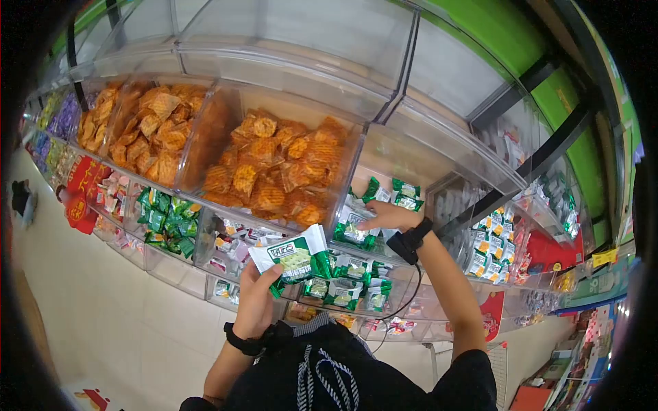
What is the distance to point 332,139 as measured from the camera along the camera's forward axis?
469 millimetres

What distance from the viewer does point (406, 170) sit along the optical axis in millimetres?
555

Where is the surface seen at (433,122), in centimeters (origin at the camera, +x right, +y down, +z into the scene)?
(12.6, -10.5, 21.3)

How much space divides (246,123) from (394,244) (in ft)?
1.404

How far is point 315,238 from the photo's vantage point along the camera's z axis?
29.3cm

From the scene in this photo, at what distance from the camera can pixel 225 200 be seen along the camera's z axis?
35.1 centimetres

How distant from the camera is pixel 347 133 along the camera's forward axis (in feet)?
1.514

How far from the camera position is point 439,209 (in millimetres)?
582

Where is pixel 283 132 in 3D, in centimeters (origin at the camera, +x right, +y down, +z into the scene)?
(-10.6, -18.6, 47.6)

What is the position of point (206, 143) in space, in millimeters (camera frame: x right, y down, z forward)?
(-262, -144, 385)

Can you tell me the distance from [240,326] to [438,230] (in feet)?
1.832

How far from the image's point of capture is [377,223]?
0.385 meters

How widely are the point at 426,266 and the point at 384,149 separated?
0.375 metres

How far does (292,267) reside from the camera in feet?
0.883

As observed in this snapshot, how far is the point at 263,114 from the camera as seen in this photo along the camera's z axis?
0.443 meters

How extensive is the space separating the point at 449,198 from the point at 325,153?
1.260 ft
